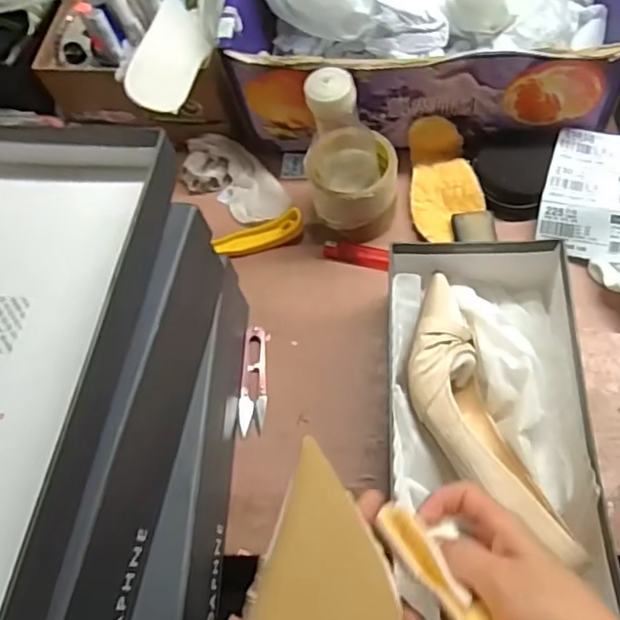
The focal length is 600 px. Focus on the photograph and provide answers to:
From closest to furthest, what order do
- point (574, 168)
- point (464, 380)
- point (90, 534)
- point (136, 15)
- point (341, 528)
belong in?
point (341, 528), point (90, 534), point (464, 380), point (574, 168), point (136, 15)

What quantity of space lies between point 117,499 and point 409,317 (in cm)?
25.7

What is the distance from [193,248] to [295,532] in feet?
0.735

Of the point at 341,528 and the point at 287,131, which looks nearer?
the point at 341,528

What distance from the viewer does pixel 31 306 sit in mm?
424

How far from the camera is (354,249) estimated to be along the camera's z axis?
2.008 ft

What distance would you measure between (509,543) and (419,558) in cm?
5.6

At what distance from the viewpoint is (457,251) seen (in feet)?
1.710

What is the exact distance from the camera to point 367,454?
20.55 inches

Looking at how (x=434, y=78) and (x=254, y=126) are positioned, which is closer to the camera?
(x=434, y=78)

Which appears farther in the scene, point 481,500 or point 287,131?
point 287,131

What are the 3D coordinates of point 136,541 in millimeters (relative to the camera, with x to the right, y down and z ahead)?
(-106, 147, 414)

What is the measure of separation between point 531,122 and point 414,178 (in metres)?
0.140

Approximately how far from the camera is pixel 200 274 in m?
0.468

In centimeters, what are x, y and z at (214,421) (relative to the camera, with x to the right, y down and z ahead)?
(-7.0, 8.6, 49.3)

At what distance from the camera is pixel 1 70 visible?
64.6cm

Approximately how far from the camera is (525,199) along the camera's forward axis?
0.578 meters

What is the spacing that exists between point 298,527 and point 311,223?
39.1cm

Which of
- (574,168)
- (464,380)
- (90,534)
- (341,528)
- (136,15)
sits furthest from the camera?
(136,15)

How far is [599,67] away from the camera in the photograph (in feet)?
1.725

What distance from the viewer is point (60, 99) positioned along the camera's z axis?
68.7cm

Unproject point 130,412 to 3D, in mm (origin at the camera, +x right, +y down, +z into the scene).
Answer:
(-104, 60, 385)

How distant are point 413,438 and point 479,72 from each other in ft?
1.148
